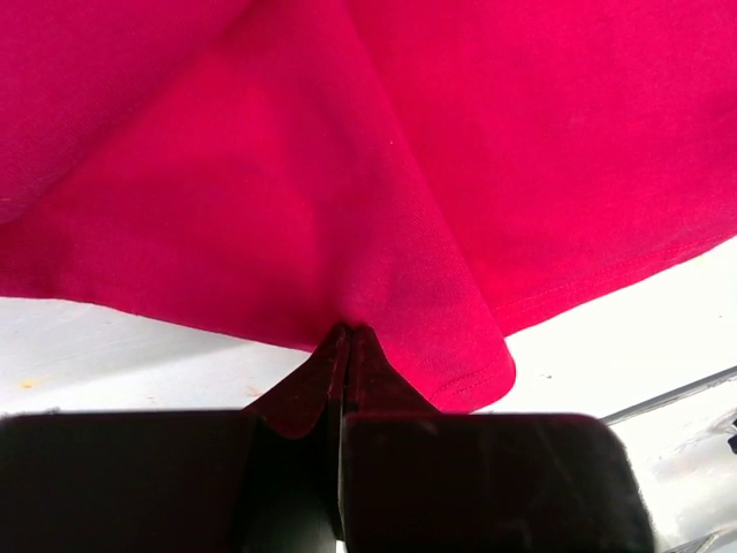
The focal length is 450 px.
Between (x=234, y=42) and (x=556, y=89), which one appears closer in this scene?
(x=234, y=42)

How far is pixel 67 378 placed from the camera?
0.442 feet

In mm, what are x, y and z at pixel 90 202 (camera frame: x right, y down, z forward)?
(-68, -20, 108)

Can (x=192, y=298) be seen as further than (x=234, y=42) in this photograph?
Yes

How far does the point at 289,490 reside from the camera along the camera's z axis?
5.3 centimetres

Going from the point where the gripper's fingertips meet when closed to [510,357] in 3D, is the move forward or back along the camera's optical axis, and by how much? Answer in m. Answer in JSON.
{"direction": "forward", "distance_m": 0.044}

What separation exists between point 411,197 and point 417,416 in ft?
0.344

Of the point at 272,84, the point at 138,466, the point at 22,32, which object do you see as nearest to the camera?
the point at 138,466

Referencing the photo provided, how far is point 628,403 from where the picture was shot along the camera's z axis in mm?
279

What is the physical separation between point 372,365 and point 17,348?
100 mm

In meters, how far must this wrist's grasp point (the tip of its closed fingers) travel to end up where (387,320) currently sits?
0.013

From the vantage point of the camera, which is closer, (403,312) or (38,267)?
(38,267)

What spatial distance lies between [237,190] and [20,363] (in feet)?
0.265

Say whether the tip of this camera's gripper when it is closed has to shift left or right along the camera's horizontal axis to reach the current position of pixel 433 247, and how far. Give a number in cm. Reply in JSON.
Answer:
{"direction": "right", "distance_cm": 2.6}

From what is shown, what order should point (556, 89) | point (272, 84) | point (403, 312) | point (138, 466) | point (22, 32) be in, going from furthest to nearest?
1. point (403, 312)
2. point (556, 89)
3. point (272, 84)
4. point (22, 32)
5. point (138, 466)

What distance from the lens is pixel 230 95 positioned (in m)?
0.103

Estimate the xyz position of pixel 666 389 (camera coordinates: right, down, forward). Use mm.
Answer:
(189, 68, 286)

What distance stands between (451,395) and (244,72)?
0.142 meters

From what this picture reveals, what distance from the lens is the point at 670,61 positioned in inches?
5.30

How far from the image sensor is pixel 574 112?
13.6cm

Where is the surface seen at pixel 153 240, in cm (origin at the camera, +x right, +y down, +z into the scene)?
(-5.8, -1.1, 11.8)

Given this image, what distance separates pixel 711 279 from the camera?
0.220 m

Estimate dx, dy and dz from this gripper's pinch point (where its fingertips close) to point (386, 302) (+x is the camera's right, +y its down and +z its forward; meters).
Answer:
(0.011, -0.010, 0.001)

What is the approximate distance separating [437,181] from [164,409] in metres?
0.124

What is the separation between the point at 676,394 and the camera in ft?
0.977

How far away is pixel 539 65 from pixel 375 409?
10.4cm

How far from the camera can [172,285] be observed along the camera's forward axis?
0.127 m
